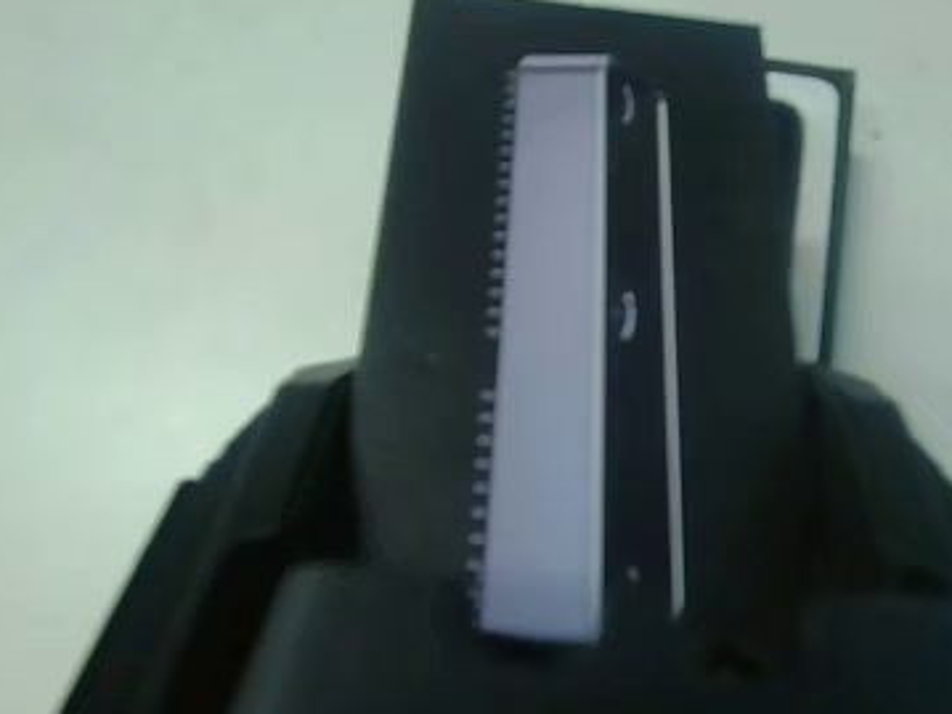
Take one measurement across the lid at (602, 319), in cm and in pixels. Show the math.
Physical size ≈ 5.3 cm
Edge pixels: (370, 306), (791, 331)
Size in the image = √((791 - 370)² + (331 - 306)²) = 422 px
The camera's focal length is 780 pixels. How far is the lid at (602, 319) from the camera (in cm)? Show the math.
Distance = focal length × physical size / size in the image = 780 × 5.3 / 422 = 9.8 cm
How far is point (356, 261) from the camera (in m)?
0.183
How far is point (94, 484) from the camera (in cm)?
16.5
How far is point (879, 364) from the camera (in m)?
0.174
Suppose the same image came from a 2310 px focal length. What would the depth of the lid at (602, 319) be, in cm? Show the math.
Distance = focal length × physical size / size in the image = 2310 × 5.3 / 422 = 29.0 cm
